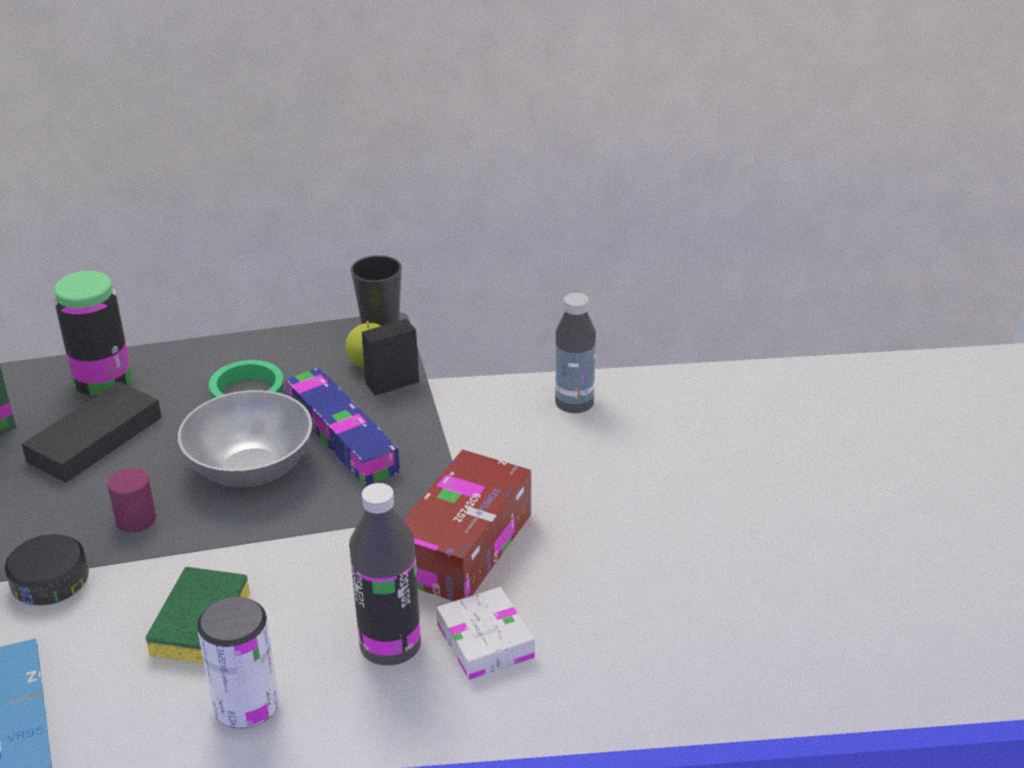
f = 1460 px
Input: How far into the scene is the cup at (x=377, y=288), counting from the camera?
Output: Around 6.4 feet.
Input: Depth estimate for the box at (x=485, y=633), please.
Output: Around 5.0 feet.
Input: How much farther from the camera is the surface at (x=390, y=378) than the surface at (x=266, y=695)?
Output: Around 1.5 feet.
